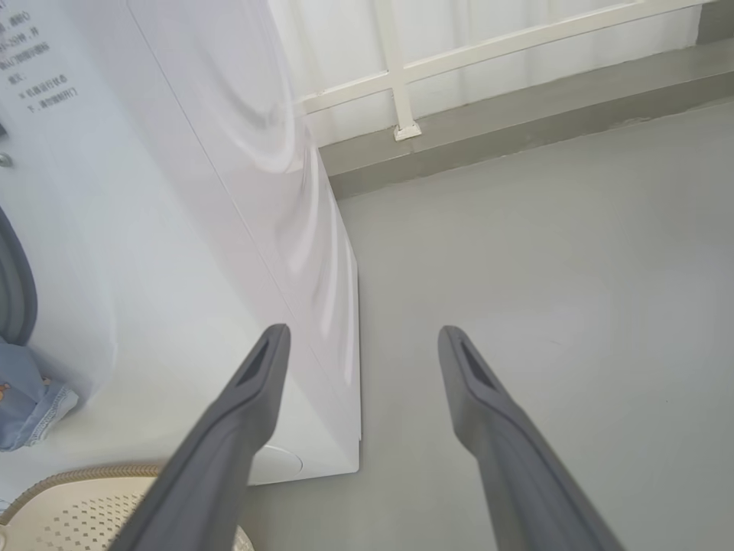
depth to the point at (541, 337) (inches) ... 22.4
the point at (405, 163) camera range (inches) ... 41.4
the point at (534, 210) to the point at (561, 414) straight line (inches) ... 19.2
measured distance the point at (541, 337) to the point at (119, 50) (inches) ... 22.9
